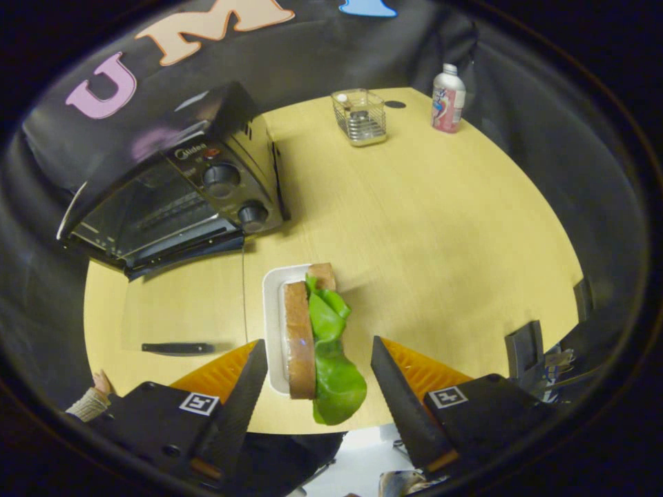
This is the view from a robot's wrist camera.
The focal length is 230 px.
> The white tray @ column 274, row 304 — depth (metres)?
0.249m
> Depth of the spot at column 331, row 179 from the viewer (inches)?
14.4in
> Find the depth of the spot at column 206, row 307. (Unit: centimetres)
28.9cm
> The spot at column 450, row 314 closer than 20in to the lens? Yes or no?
yes
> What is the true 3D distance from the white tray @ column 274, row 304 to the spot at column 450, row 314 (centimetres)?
21.2cm
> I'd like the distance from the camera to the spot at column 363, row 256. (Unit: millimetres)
292mm
